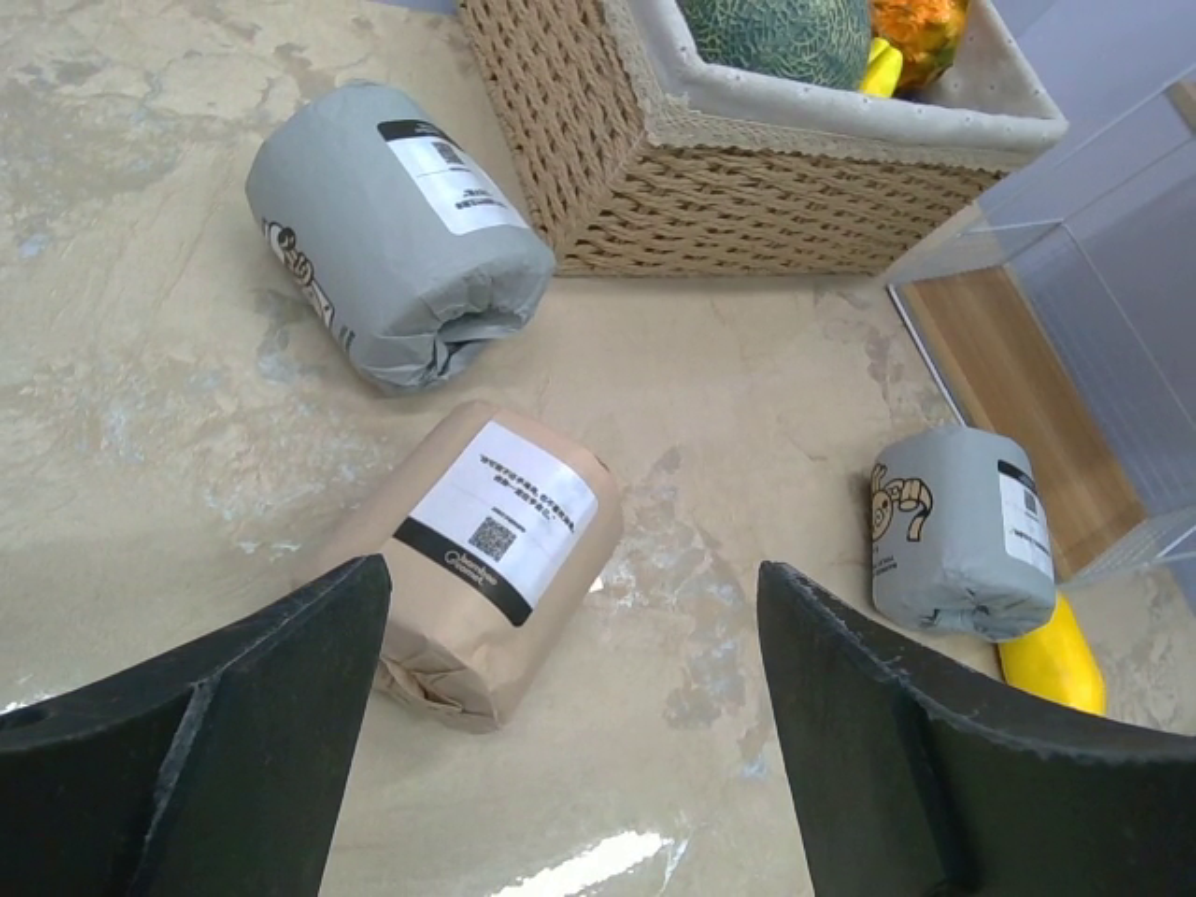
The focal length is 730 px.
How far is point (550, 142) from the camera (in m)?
0.462
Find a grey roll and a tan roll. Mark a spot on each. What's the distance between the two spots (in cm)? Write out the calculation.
Grey roll: pixel (417, 262), depth ≈ 32.8 cm
Tan roll: pixel (496, 524), depth ≈ 28.5 cm
Difference across the image ≈ 12.1 cm
Depth difference = 32.8 - 28.5 = 4.3 cm
Total distance = √(difference across the image² + depth difference²) = √(12.1² + 4.3²) = 12.8 cm
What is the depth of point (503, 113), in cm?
50.9
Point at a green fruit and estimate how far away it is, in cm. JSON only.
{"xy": [811, 42], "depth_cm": 38.8}
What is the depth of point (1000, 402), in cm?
65.5
